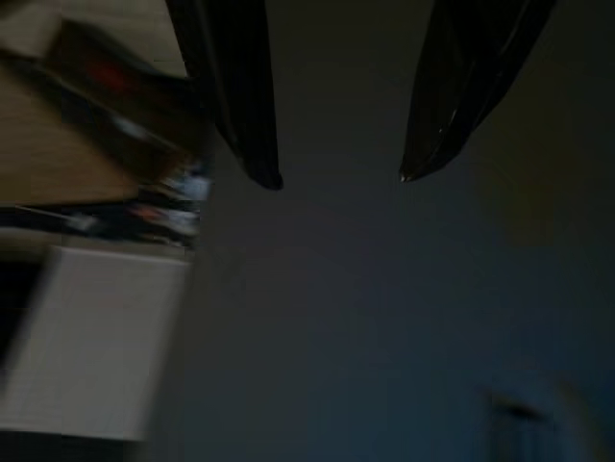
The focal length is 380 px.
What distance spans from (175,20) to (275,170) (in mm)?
42

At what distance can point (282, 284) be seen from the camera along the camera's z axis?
0.385 metres

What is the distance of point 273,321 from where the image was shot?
36.7 cm

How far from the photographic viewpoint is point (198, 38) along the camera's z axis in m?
0.065

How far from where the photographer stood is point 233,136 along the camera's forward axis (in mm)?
83

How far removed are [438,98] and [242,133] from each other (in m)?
0.044

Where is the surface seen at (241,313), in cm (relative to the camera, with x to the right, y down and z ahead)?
(-6.3, 7.2, 36.8)

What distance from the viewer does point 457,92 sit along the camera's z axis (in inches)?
2.94

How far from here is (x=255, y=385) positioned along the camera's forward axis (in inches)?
13.37

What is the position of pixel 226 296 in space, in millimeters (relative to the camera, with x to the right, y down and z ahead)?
(-79, 58, 374)

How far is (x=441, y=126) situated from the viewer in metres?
0.083

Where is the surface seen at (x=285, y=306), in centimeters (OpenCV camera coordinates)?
(-2.1, 6.7, 37.5)

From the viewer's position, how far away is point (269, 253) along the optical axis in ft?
1.306

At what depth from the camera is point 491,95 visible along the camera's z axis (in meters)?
0.073
